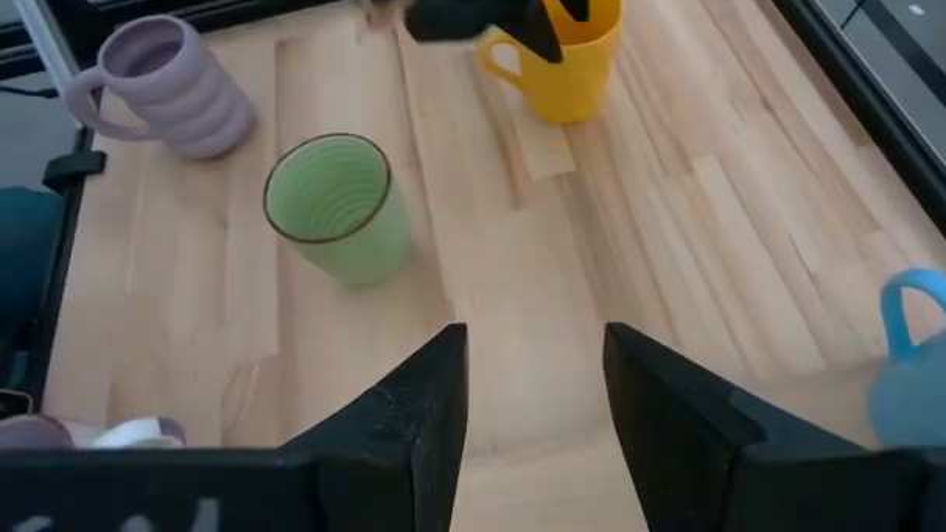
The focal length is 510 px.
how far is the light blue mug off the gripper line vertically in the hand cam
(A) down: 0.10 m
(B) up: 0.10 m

(A)

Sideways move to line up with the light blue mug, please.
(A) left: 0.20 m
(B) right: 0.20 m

(B)

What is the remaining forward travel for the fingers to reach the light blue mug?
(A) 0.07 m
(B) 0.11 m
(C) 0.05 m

(B)

